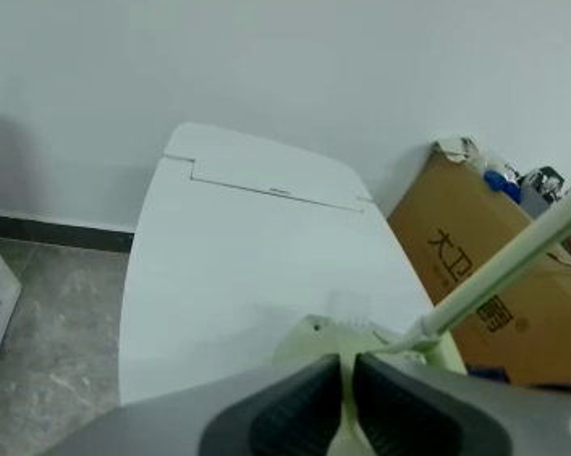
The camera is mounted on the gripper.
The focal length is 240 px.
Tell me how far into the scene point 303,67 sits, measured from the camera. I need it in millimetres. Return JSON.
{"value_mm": 507}
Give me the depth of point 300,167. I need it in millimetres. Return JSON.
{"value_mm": 482}
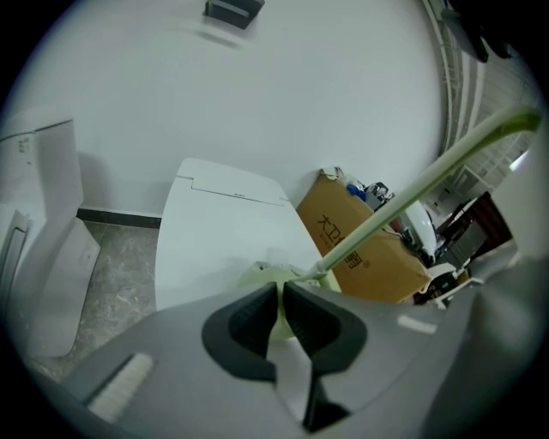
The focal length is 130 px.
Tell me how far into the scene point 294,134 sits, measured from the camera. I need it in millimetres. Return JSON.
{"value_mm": 558}
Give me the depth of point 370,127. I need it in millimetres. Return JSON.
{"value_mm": 635}
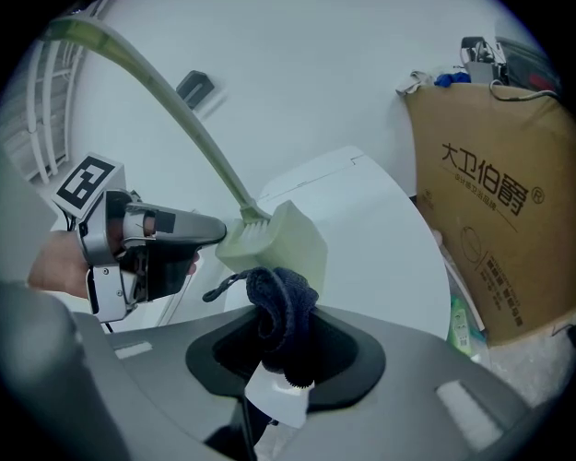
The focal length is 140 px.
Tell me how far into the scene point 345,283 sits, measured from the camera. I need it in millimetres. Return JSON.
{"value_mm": 167}
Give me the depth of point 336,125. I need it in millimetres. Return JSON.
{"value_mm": 504}
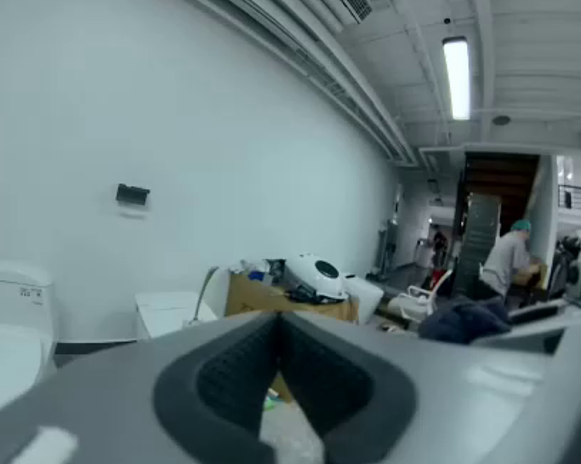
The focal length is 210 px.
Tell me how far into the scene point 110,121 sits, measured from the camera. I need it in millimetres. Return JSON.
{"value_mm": 868}
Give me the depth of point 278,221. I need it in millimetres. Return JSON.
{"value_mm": 1981}
